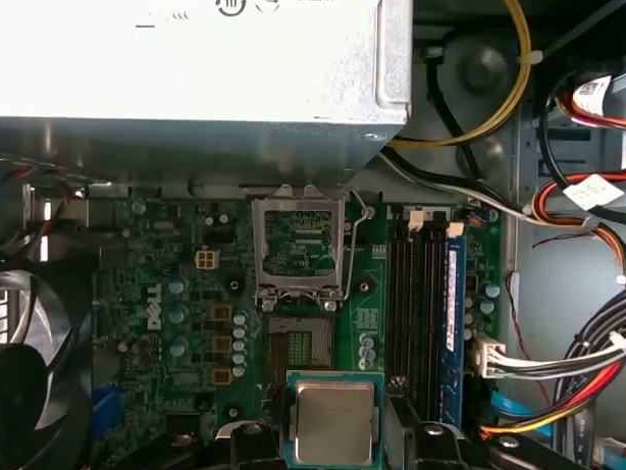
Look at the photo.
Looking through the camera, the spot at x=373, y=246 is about 23 cm away.
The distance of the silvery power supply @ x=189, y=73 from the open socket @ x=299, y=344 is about 17 cm.
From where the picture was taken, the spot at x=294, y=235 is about 23 cm away.
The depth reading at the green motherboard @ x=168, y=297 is 23 cm.
